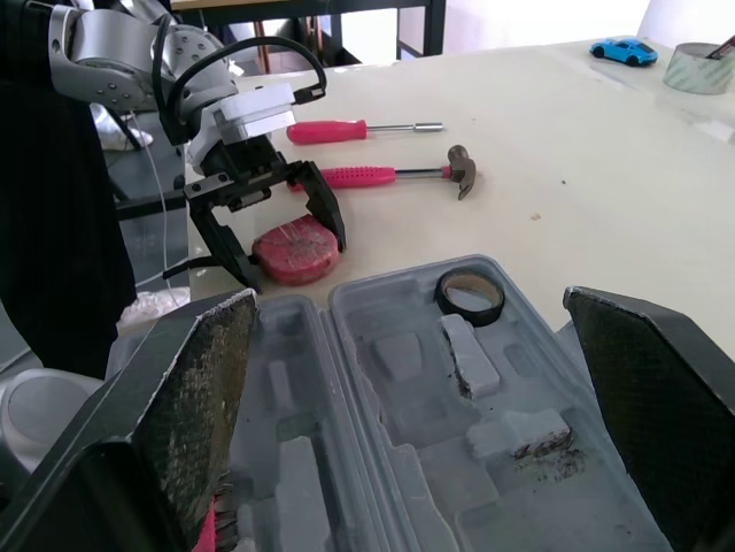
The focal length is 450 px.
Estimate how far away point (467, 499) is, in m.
0.199
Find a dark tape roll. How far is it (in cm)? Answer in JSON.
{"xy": [461, 278], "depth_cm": 30.1}
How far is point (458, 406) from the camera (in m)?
0.236
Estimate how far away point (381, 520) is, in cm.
18.6
